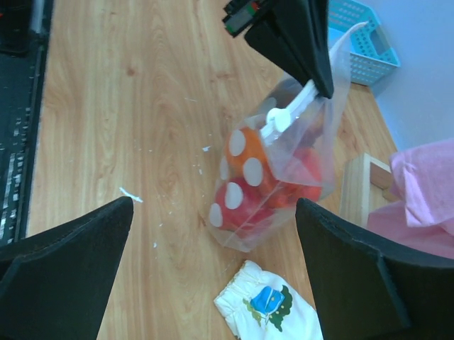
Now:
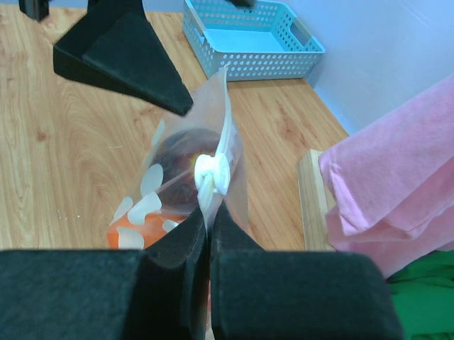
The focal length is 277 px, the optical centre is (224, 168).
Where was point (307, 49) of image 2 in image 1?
[382, 59]
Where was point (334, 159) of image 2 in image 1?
[409, 159]
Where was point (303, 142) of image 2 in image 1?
[355, 145]
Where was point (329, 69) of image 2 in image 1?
[398, 84]
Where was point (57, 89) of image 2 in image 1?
[150, 33]
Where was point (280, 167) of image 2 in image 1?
hidden
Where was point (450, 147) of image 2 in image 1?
out of view
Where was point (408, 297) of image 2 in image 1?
hidden
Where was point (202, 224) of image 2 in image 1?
on the gripper
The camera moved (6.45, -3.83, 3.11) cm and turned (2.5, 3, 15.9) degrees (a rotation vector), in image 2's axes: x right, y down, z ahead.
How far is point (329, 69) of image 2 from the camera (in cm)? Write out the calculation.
Match in image 1: (398, 84)
Lens distortion: small
Without the rotation = (398, 84) rotated by (-2.5, -3, -15.9) degrees = (350, 59)
Disparity in x = 350 - 329 = 21 px
Pixels from centre = 350 - 224 = 126 px
Depth = (focal length * move right - pixels from centre * move ahead) / disparity = (277 * 6.45 - 126 * 3.11) / 21 = (1786.65 - 391.86) / 21 = 1394.79 / 21 = 66.4 cm
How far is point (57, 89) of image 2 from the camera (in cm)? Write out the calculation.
Match in image 1: (150, 33)
Lens distortion: small
Without the rotation = (150, 33) rotated by (-2.5, -3, -15.9) degrees = (103, 72)
Disparity in x = 103 - 57 = 46 px
Pixels from centre = 103 - 224 = -121 px
Depth = (focal length * move right - pixels from centre * move ahead) / disparity = (277 * 6.45 - (-121) * 3.11) / 46 = (1786.65 - (-376.31)) / 46 = 2162.96 / 46 = 47.0 cm
